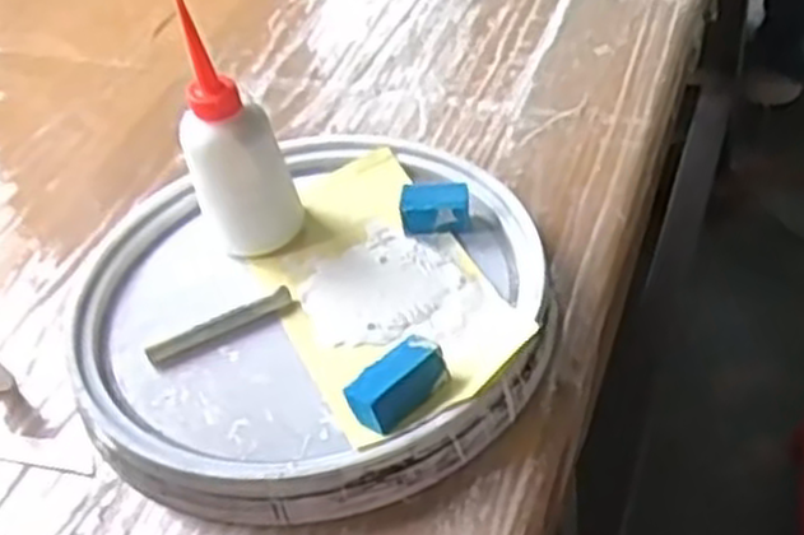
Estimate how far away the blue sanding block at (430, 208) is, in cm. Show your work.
Opposite edges: (399, 208), (469, 208)
Actual span ≈ 4.5 cm
Span in pixels = 469 − 399 = 70 px
Focal length ≈ 1010 px
Depth = focal length × actual span / span in pixels = 1010 × 4.5 / 70 = 64.9 cm
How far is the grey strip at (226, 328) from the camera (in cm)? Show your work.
Opposite edges: (148, 360), (291, 292)
Actual span ≈ 9.7 cm
Span in pixels = √((291 − 148)² + (360 − 292)²) = 158 px
Depth = focal length × actual span / span in pixels = 1010 × 9.7 / 158 = 62.0 cm
